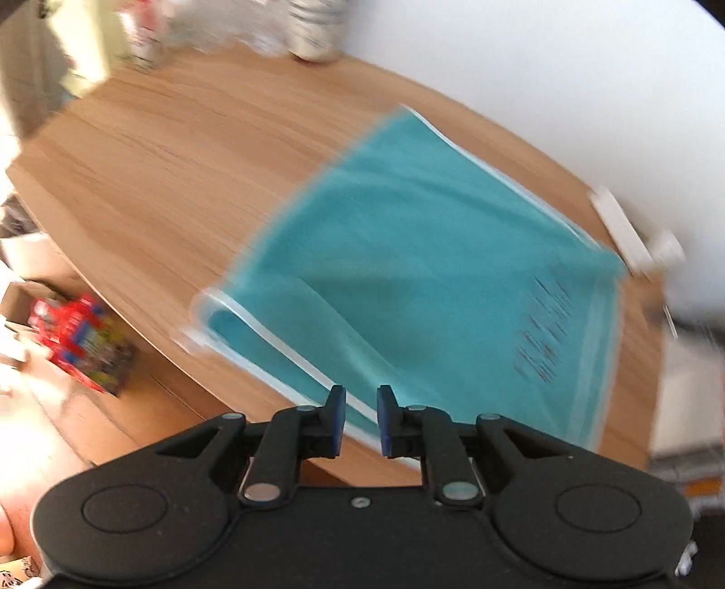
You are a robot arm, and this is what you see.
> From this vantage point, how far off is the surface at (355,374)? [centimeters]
25.3 cm
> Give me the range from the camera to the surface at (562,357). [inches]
11.4 in
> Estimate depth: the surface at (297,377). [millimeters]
247 mm
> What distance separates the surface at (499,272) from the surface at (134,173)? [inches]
16.1 in
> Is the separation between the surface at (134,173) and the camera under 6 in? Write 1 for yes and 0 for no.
0
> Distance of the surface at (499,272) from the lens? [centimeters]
31.4 cm
